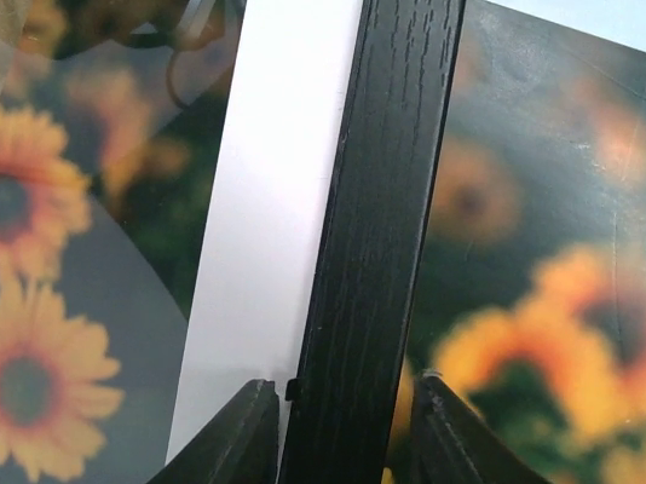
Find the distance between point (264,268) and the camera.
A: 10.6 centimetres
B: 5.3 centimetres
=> A
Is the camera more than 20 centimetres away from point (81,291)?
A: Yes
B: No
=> B
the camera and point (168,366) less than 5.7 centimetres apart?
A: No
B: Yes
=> A
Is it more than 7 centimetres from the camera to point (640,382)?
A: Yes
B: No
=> A
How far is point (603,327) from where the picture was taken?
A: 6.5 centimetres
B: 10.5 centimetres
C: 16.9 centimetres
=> B
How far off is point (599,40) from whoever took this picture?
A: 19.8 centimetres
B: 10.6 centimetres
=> B
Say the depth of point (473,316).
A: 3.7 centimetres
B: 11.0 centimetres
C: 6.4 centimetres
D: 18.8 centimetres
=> B
